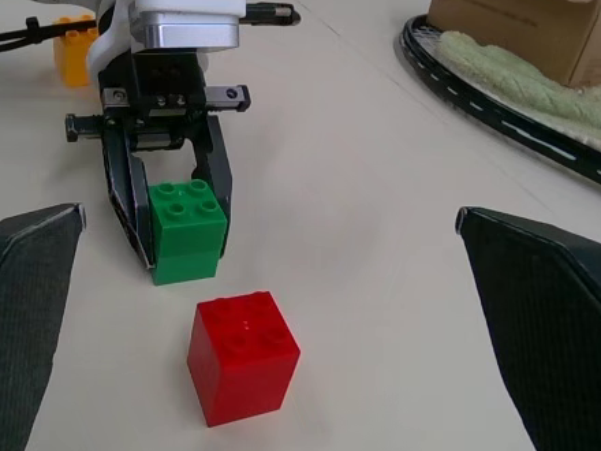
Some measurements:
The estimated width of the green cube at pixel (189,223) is 3 cm.
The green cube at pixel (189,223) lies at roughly 23 cm from the camera.
